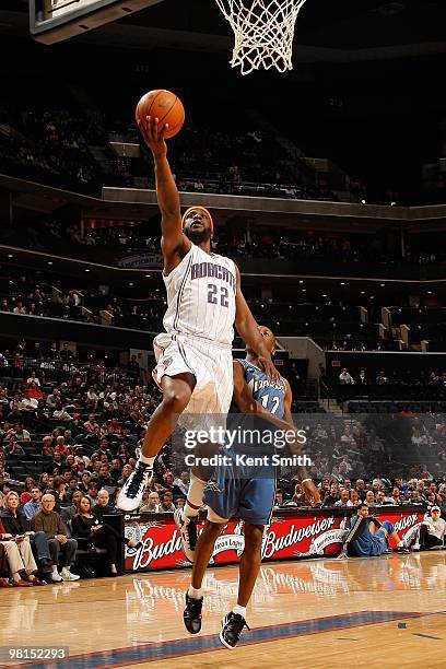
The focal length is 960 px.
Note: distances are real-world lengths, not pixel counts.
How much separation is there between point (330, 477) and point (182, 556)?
7.74 metres

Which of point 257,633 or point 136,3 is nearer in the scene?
point 136,3

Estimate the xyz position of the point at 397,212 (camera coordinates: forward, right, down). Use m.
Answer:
(38.38, 7.00, -4.89)

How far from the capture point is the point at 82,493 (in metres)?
14.2

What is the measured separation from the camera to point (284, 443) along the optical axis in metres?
16.2

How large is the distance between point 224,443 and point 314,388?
25437 millimetres

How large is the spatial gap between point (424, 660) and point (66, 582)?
25.6 ft

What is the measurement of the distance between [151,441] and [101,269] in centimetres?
2914

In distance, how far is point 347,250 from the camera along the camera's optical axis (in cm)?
3800

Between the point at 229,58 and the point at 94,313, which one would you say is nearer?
the point at 94,313

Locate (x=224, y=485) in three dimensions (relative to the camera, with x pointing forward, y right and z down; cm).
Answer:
(679, 1, 108)

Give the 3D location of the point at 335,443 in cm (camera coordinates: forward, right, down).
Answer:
(2305, 270, 262)

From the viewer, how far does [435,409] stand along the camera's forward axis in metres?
29.0

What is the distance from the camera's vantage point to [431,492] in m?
20.5

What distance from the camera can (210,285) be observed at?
6227 millimetres

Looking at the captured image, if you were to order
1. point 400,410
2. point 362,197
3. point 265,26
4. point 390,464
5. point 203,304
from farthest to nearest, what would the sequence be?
1. point 362,197
2. point 400,410
3. point 390,464
4. point 265,26
5. point 203,304

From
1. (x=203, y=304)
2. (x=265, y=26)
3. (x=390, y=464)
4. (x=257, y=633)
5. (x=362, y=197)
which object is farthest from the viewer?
(x=362, y=197)

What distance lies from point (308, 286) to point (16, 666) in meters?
33.8

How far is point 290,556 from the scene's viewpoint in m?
17.2

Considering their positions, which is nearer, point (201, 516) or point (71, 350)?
point (201, 516)

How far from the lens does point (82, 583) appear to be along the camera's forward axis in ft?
43.2

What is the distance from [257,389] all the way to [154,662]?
2077mm

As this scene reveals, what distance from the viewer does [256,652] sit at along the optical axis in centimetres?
683
